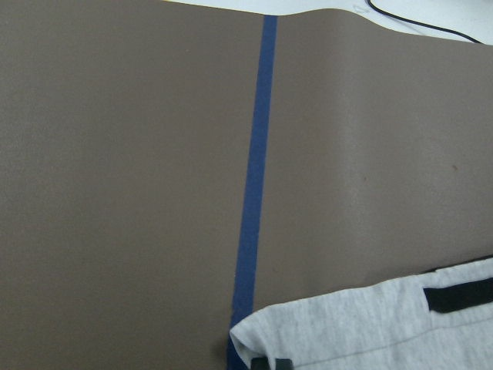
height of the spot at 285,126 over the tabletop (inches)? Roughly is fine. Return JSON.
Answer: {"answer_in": 0}
